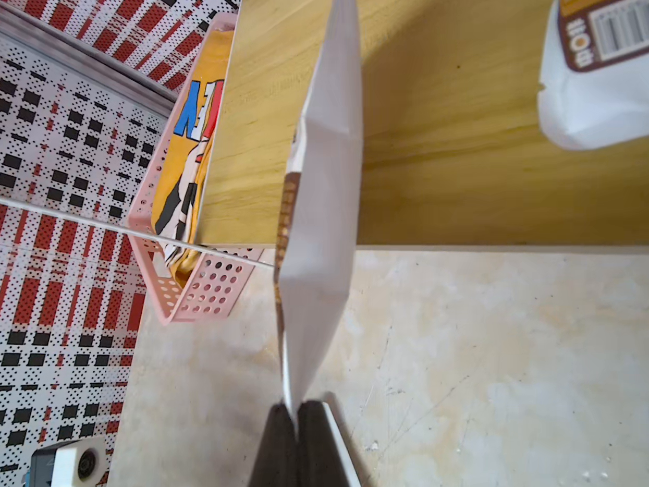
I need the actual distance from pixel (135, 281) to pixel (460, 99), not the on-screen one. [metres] 0.705
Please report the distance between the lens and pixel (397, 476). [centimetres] 28.2
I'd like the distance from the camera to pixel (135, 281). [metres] 0.676
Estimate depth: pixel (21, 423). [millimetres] 528
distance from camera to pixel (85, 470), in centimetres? 27.3
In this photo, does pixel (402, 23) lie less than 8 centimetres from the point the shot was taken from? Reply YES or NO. NO
